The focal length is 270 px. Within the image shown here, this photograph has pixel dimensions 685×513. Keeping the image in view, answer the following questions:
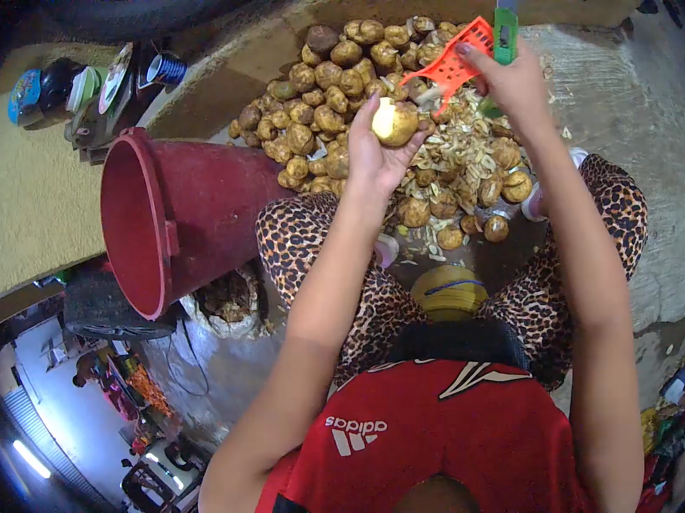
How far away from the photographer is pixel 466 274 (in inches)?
26.78

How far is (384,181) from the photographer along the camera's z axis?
0.289 m

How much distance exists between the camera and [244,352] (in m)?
1.176

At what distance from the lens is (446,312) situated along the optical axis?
451 mm

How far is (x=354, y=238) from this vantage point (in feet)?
0.977

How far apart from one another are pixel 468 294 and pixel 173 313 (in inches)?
53.00

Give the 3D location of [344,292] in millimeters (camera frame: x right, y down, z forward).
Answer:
(3, 43, 312)

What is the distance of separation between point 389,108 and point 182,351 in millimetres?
1818

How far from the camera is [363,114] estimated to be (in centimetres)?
26.8

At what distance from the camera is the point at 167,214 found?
395mm

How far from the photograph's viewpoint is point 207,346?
4.278 ft

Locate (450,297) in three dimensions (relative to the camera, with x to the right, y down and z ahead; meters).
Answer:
(0.211, 0.080, 0.485)

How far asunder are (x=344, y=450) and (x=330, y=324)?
15.8 cm

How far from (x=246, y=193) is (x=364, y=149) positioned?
1.385 ft

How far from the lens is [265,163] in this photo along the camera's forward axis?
730 mm

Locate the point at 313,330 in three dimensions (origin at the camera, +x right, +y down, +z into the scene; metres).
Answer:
(-0.035, 0.087, 0.304)
